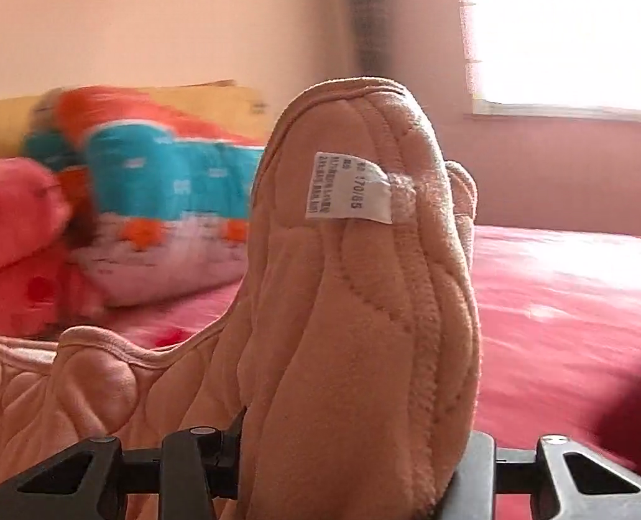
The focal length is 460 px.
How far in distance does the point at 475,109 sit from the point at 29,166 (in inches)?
78.16

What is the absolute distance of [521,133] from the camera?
2.000 metres

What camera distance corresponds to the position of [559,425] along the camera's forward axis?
1.267ft

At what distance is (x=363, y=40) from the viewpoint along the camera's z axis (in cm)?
216.3

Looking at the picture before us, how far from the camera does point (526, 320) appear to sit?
2.072 ft

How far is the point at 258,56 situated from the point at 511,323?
174.3 centimetres

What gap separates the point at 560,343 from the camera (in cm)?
54.6

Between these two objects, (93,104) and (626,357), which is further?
(93,104)

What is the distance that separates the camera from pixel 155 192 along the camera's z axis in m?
0.775

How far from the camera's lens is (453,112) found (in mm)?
2141

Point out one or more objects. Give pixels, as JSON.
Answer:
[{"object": "garment", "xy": [354, 301]}, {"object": "white tag", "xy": [347, 187]}]

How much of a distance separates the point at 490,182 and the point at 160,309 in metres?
1.786

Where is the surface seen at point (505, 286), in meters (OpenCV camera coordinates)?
(0.339, 0.044, 0.798)

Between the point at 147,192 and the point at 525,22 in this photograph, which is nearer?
the point at 147,192

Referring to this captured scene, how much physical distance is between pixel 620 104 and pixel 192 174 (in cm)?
198.6

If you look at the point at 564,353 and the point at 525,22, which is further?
the point at 525,22

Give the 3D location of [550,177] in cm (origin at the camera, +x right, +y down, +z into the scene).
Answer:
(108.0, -40.7, 197.2)

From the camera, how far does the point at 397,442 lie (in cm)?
7.2
